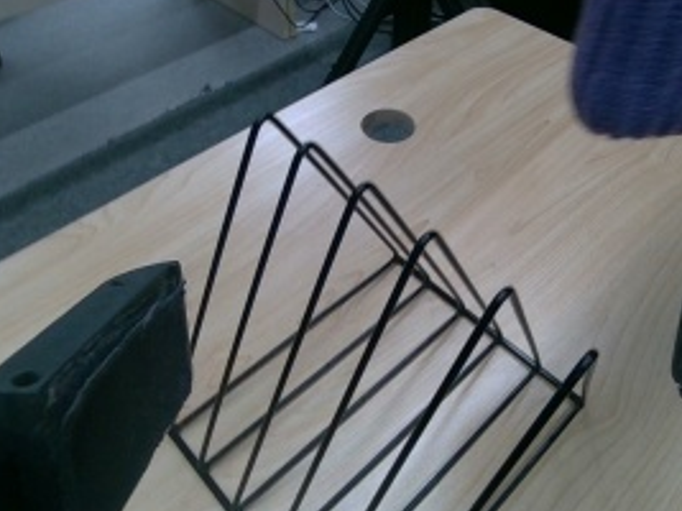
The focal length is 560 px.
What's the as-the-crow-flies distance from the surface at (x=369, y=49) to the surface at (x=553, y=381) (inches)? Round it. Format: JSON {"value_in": 61}
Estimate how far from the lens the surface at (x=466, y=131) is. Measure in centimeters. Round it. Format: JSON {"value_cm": 49}
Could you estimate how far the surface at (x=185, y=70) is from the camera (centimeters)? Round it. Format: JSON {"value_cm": 160}
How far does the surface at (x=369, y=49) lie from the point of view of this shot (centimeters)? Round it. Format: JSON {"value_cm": 171}
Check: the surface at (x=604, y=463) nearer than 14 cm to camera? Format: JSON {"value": false}
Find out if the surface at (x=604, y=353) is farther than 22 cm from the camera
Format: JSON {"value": true}
